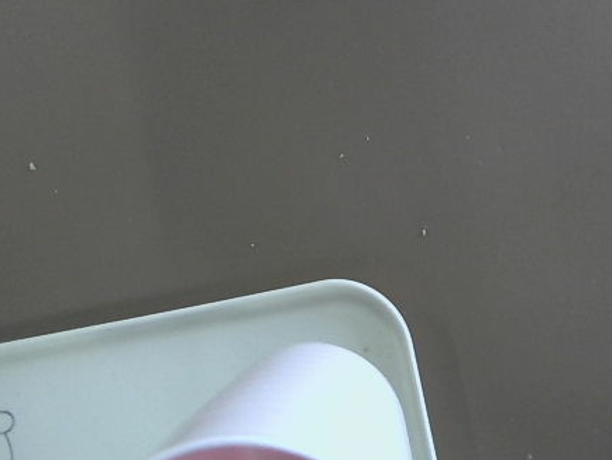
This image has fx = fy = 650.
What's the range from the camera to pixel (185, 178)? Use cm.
It's about 33.1 centimetres away.
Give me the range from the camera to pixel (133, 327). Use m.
Roughly 0.337 metres from the viewpoint.
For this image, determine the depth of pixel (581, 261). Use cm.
I'd say 27.9 centimetres.
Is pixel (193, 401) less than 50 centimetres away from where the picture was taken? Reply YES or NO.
YES
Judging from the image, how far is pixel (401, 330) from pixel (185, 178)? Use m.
Around 0.131 metres, point to point.
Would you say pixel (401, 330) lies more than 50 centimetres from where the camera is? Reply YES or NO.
NO
